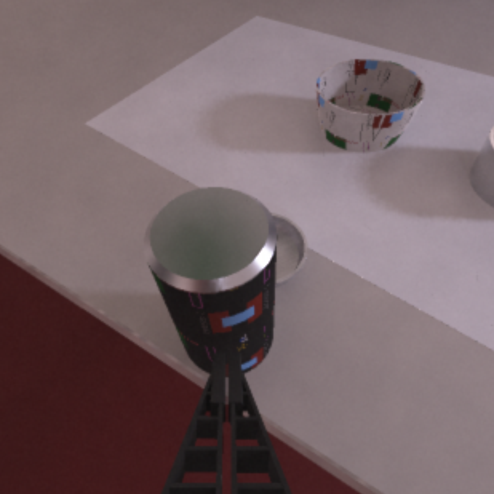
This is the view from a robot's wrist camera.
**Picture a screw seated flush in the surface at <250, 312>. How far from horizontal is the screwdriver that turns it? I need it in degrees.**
0 deg

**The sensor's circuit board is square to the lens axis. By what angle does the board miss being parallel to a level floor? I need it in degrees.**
37 deg

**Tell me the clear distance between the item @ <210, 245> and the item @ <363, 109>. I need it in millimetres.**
191 mm

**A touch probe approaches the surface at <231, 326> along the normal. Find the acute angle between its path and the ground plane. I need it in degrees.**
0 deg

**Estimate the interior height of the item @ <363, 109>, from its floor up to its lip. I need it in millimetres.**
48 mm

